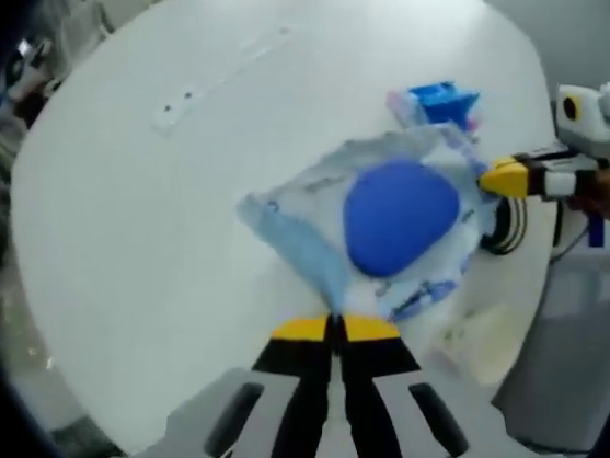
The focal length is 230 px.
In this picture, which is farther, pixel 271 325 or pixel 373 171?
pixel 271 325

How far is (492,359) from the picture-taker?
0.425 feet

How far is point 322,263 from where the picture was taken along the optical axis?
0.390ft

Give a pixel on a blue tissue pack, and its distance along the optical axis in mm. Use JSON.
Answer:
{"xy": [442, 103], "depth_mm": 222}

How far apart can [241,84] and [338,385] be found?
14.29 inches

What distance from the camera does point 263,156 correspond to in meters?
0.23

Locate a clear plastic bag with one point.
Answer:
(299, 218)

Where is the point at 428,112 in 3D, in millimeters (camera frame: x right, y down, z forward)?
(147, -142, 227)

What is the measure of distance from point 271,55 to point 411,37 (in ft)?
0.95

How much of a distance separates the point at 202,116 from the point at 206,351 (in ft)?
0.85

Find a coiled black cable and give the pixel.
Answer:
[508, 229]

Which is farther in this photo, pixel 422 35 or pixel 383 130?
pixel 422 35

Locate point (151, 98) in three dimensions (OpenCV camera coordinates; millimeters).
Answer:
(-232, -183, 244)

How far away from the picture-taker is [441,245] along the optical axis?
0.541ft

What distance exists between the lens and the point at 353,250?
15.8 cm

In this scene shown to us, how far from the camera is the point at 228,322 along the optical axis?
0.20 m

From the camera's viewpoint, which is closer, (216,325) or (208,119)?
(216,325)

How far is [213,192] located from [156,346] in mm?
178

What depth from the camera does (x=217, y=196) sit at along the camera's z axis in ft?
0.73

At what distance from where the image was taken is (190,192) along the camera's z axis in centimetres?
22.1

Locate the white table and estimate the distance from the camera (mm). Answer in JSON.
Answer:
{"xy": [169, 235], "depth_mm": 211}
